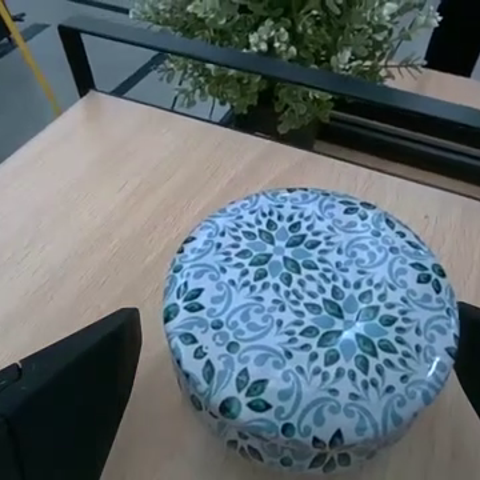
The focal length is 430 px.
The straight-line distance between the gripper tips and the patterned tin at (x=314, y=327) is 0.029 m.
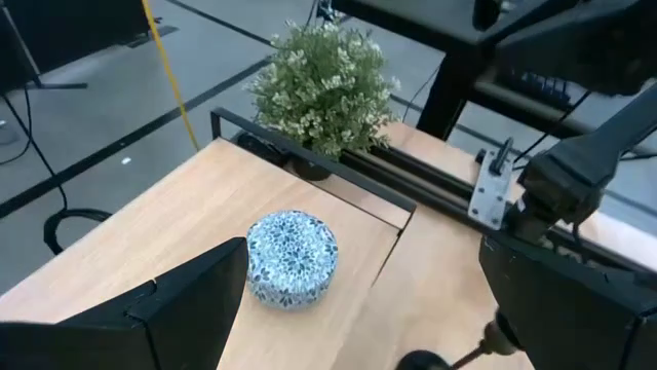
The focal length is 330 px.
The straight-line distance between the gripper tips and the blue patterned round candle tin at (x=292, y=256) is 0.107 m.
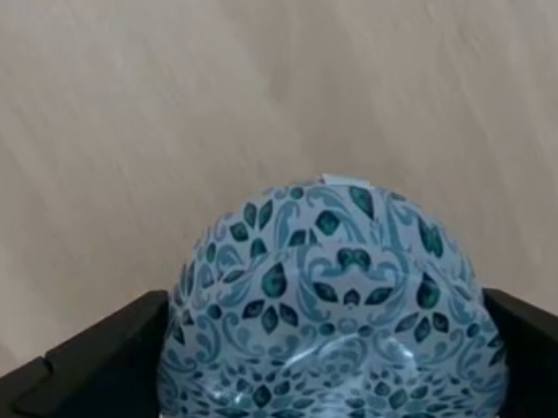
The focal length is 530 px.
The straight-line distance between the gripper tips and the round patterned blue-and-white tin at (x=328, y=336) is 0.028 m.
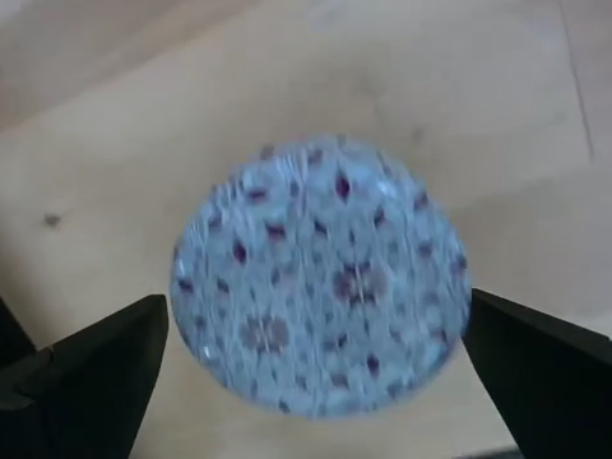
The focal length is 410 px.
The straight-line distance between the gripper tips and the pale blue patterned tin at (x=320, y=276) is 0.024 m.
